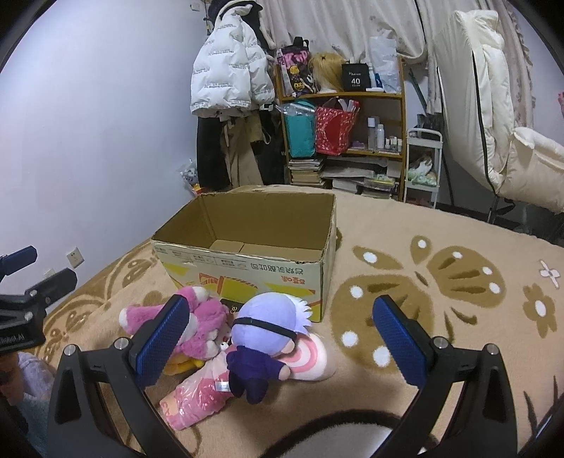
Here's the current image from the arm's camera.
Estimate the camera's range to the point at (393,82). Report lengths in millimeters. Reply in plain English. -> Somewhere near 775mm.
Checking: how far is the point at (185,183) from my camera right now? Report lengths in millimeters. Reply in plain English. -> Roughly 1329mm.
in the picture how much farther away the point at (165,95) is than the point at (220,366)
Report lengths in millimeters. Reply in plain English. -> The point at (165,95) sits 832mm further back.
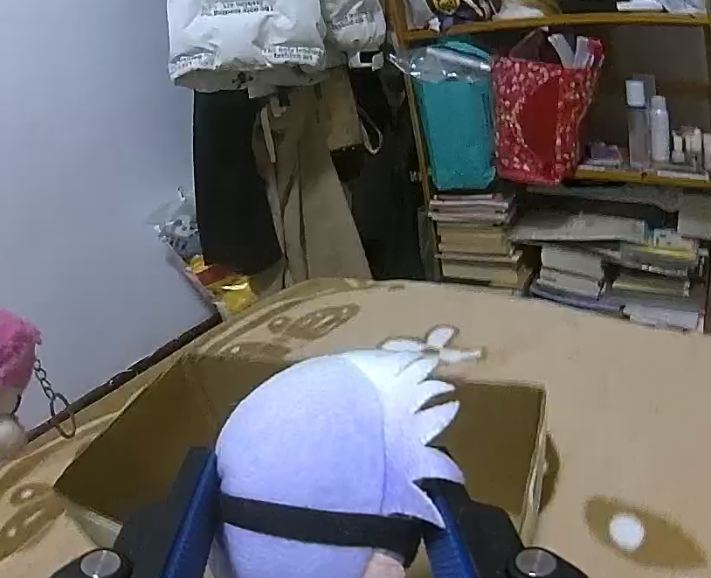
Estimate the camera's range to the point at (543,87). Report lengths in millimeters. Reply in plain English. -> Somewhere near 937mm.
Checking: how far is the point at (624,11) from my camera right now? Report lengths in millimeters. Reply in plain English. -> Roughly 851mm.
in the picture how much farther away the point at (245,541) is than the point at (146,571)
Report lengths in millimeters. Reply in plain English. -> The point at (245,541) sits 27mm further back.
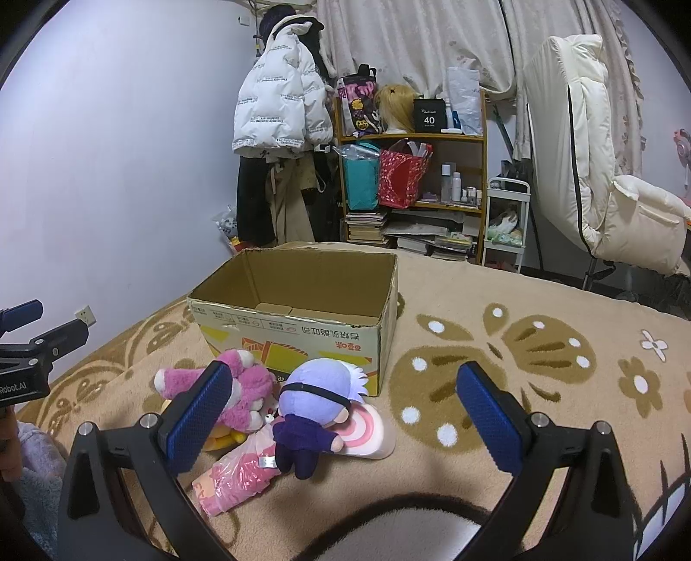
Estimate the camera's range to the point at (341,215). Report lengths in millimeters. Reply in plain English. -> Somewhere near 1373mm.
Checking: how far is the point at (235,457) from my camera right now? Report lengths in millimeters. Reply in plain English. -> Roughly 191mm.
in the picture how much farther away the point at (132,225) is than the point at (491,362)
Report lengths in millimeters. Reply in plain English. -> The point at (132,225) sits 606mm further back.
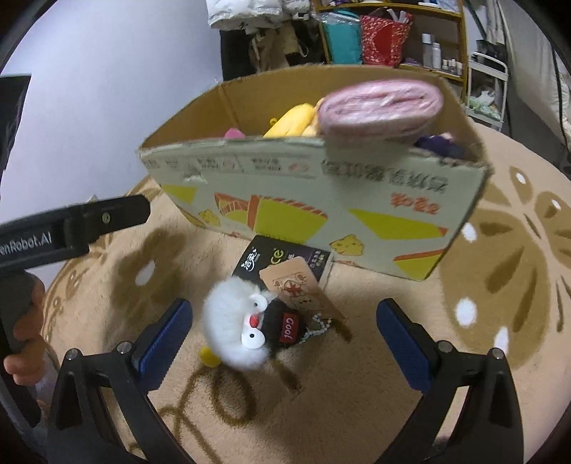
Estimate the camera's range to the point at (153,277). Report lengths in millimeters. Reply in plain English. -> Somewhere near 204mm.
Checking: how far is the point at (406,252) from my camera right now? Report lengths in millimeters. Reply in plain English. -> Roughly 123mm.
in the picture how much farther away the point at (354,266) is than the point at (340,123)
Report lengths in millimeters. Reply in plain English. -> The point at (354,266) sits 101mm further back.
